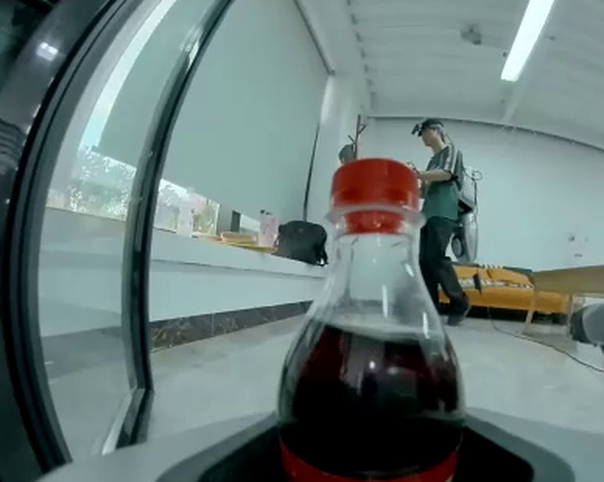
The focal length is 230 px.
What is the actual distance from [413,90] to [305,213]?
2.38 m

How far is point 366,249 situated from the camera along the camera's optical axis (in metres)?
0.09

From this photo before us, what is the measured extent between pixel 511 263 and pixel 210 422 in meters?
3.32

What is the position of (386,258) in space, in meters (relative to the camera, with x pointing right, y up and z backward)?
(0.034, -0.006, -0.090)

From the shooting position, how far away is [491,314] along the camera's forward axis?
6.230 ft

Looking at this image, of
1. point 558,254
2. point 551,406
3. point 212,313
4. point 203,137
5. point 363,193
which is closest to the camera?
point 363,193

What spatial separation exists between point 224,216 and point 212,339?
69.7cm

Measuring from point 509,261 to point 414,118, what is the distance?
7.949ft

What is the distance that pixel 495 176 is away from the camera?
247.9cm

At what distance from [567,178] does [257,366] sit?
419.2 centimetres

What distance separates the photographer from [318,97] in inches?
91.37

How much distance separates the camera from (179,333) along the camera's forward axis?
2.584 ft

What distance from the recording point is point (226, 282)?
1.02 m

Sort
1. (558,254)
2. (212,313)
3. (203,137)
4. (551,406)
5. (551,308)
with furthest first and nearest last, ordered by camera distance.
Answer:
(558,254)
(551,308)
(203,137)
(212,313)
(551,406)

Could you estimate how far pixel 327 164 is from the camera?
7.638 feet

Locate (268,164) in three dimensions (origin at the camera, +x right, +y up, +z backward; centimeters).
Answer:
(-23.7, 53.0, -168.9)

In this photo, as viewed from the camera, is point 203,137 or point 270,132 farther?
point 270,132

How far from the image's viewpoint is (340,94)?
245.3 cm

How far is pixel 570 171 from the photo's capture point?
6.577 ft

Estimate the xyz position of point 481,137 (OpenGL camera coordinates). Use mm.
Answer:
(2355, 1614, -2657)

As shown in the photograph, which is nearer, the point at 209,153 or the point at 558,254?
the point at 209,153

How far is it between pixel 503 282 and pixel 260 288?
2.43 m

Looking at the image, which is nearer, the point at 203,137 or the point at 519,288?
the point at 203,137
